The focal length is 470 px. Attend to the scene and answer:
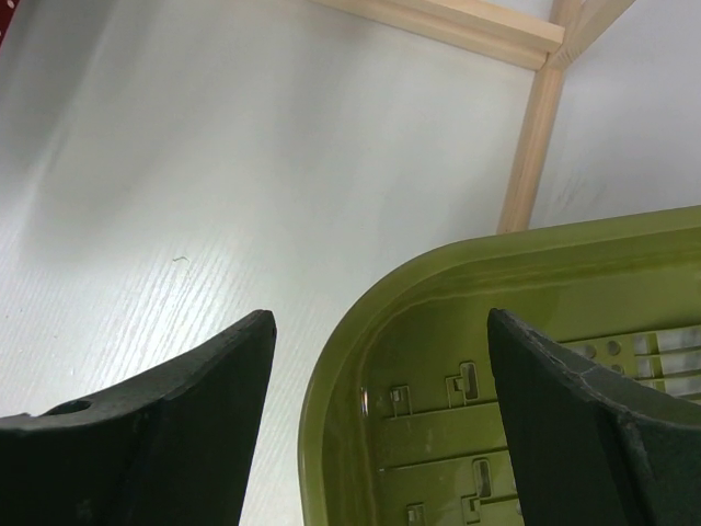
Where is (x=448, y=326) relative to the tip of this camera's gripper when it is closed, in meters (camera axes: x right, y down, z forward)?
(0.057, 0.025, 0.165)

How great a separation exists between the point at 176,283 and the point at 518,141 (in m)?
0.267

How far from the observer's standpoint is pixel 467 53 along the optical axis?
1.149ft

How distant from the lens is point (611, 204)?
34.2 cm

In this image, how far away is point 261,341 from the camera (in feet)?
0.440

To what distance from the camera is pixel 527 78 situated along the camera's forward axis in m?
0.349

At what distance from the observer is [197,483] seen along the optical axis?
9.2 centimetres

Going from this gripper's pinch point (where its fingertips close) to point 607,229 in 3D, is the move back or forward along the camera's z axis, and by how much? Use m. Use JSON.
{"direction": "forward", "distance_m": 0.021}

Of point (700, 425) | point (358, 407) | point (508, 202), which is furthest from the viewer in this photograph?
point (508, 202)

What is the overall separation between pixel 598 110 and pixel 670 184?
0.261 feet

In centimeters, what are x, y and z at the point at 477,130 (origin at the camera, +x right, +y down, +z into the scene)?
(9.5, -9.8, 34.6)

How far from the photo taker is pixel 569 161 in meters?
0.344

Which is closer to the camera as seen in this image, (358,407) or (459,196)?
(358,407)

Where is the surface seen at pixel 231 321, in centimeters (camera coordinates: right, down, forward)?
(-8.2, 4.1, 33.7)

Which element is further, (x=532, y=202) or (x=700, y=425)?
(x=532, y=202)

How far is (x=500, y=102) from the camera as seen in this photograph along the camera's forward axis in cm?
34.8

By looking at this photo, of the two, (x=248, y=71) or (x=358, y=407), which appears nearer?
(x=358, y=407)

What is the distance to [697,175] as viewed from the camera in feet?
1.127

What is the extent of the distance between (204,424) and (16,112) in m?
0.351

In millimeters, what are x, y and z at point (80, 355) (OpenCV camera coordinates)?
(-183, 63, 335)

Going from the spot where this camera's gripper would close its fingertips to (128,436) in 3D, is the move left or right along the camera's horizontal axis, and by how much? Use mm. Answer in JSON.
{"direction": "left", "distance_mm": 40}

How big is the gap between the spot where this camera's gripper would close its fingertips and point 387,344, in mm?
167

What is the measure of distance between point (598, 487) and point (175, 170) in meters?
0.333

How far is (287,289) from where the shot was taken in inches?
13.31

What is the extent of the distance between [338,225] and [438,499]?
196mm

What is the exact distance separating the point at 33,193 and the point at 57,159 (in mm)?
28

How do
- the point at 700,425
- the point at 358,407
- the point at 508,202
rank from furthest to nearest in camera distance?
the point at 508,202 > the point at 358,407 > the point at 700,425
